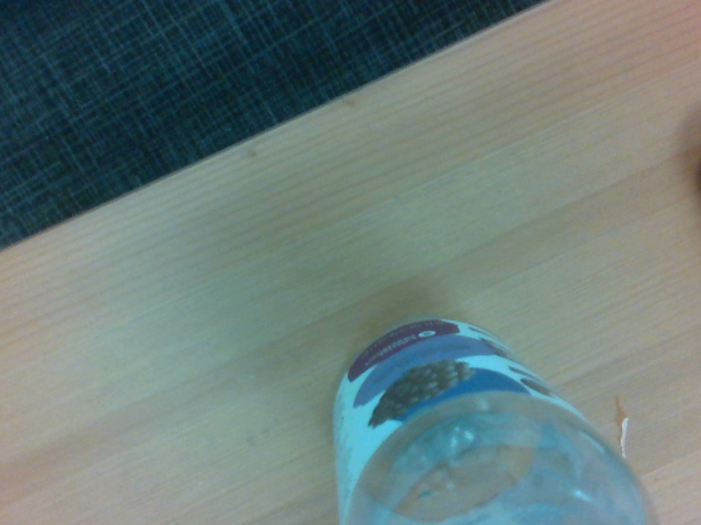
Q: The surface at (44, 55) or the surface at (155, 270): which one is nearer the camera?
A: the surface at (155, 270)
Q: From this vantage point, how far off is the surface at (286, 510)? Measure in centimeters.
A: 27.4 cm
Q: closer one? the surface at (107, 19) / the surface at (118, 294)
A: the surface at (118, 294)
Q: Tell me the distance from the camera to the surface at (574, 206). Measure in centimeters.
A: 26.2 cm
Q: From where this photo was taken, how far away is the surface at (527, 265)? Measure in centimeters.
A: 26.4 cm
Q: Let me check the distance from the surface at (107, 19) to the surface at (118, 294). Measure in centimeters.
A: 56.8 cm
